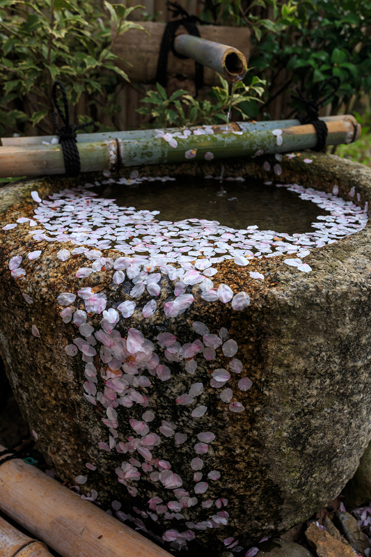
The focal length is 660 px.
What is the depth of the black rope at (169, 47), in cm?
122.1
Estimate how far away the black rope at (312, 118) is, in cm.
115.6
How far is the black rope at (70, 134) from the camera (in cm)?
99.1
